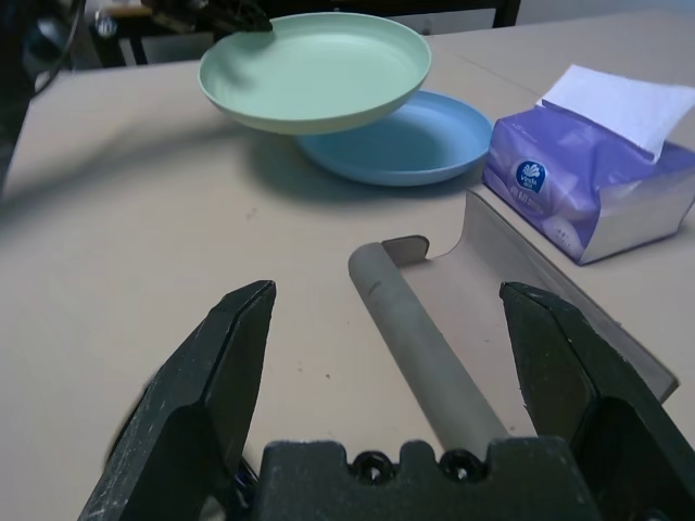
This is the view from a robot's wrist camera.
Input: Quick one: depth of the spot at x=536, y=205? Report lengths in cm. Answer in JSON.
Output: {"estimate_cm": 30}
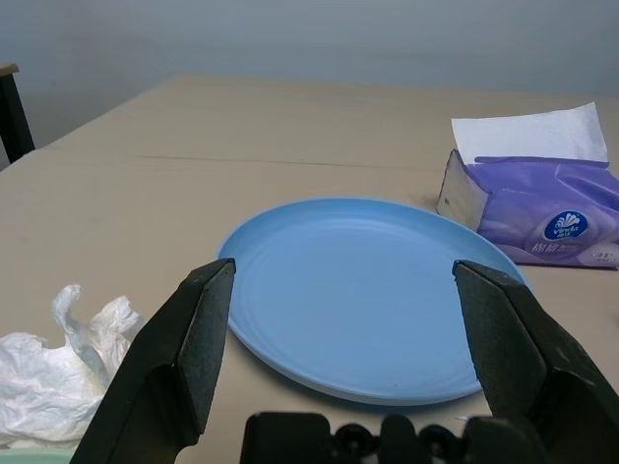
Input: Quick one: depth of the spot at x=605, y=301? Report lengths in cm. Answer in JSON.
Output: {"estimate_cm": 25}
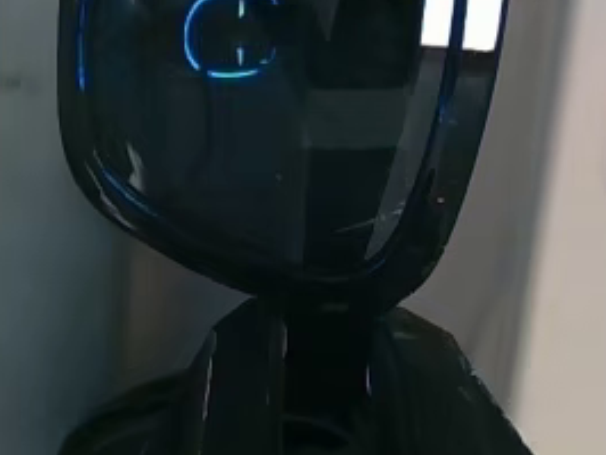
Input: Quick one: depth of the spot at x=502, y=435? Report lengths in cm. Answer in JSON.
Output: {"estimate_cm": 9}
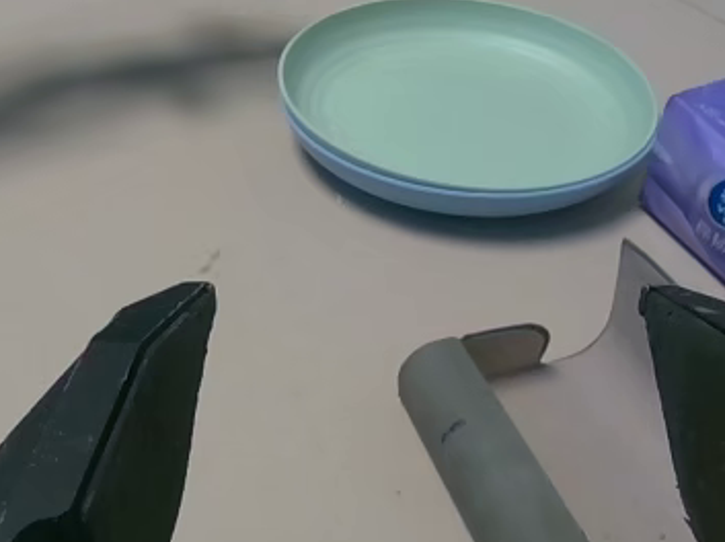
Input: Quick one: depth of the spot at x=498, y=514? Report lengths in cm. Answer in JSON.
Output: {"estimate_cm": 22}
